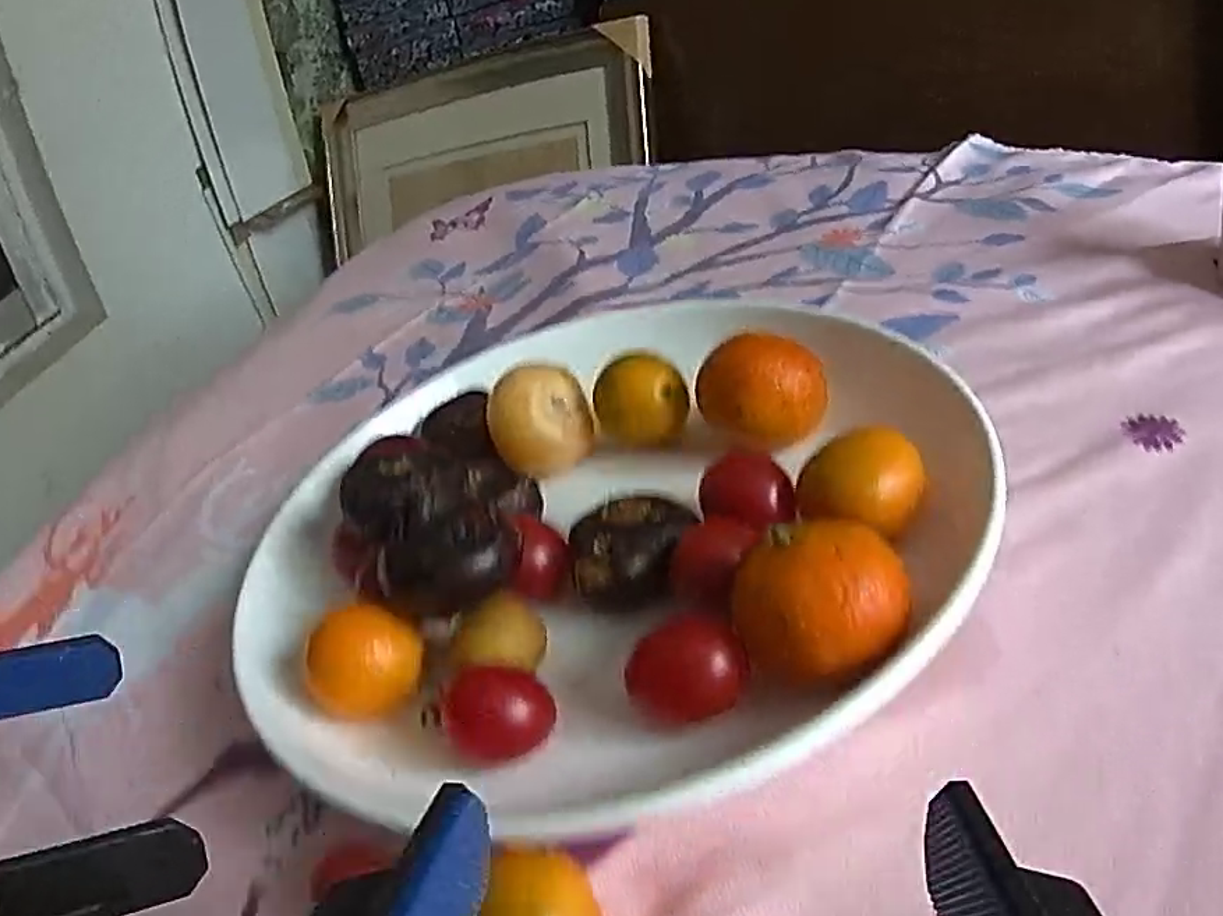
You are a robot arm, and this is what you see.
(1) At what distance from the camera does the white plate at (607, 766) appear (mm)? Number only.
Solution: 223
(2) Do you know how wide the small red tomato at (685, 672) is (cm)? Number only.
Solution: 3.1
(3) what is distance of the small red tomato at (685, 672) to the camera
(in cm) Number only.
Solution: 21.5
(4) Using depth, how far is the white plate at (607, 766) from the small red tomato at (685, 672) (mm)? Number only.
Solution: 35
